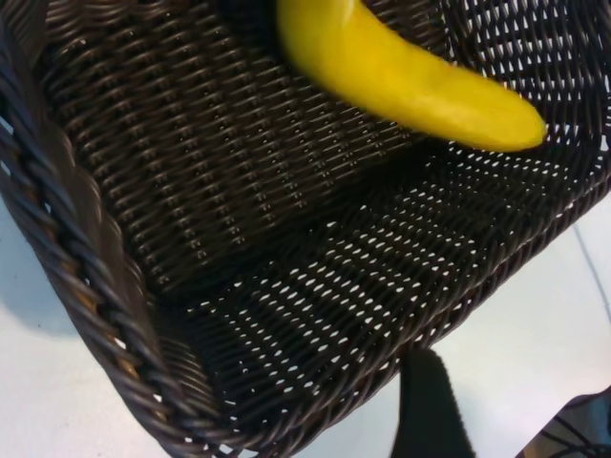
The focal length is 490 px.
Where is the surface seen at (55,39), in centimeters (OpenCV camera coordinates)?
(-12.3, -8.5, 23.9)

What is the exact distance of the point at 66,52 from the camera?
242mm

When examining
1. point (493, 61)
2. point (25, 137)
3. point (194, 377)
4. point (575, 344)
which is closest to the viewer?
point (25, 137)

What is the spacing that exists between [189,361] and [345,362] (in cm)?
7.5

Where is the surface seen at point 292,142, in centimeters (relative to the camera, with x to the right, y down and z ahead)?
(-1.3, -4.9, 32.1)

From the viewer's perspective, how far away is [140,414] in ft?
0.62

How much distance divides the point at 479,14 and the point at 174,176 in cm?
24.7

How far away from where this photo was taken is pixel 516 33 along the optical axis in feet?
1.17

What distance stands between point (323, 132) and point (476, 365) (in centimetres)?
28.9

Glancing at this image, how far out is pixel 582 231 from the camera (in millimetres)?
545

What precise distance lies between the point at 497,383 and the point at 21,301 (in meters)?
0.44

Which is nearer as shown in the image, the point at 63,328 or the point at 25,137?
the point at 25,137

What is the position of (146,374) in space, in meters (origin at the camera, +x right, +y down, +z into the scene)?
(-0.063, 0.060, 0.190)

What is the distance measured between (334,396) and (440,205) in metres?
0.16

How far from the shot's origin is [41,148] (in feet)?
0.55

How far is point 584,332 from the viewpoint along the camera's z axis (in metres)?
0.58

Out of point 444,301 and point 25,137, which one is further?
point 444,301

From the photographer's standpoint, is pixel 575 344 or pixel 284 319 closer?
pixel 284 319

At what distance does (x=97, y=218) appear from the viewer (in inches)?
8.63

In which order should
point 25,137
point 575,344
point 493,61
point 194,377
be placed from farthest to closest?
point 575,344 > point 493,61 > point 194,377 > point 25,137

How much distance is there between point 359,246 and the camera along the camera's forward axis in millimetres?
319

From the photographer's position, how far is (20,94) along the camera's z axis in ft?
0.55

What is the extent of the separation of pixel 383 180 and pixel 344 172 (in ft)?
0.11
